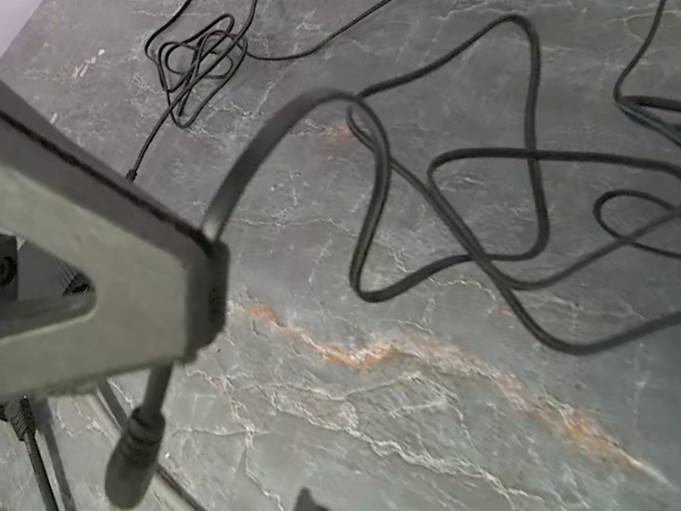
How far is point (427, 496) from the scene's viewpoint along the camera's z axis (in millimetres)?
261

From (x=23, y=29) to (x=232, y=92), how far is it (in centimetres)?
32.3

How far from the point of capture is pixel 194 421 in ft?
1.014

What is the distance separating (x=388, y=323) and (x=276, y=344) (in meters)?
0.054

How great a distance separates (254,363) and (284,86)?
0.155 m

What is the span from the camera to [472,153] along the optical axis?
0.999 feet

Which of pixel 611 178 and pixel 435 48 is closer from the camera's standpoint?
pixel 611 178

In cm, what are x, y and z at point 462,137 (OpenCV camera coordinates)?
(5.1, -5.2, 31.1)

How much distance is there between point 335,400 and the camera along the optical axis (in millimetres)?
287

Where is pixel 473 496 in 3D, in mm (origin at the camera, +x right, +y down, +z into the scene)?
(42, 78, 255)

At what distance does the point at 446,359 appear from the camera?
0.907 feet

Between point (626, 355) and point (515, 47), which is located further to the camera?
point (515, 47)

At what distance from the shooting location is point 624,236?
0.885 ft

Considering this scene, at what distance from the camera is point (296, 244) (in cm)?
32.5

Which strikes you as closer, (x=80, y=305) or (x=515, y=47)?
(x=80, y=305)

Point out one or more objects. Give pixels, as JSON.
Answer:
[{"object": "black power cable", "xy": [302, 103]}]

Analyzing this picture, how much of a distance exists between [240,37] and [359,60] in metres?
0.089

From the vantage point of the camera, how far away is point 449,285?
11.28 inches
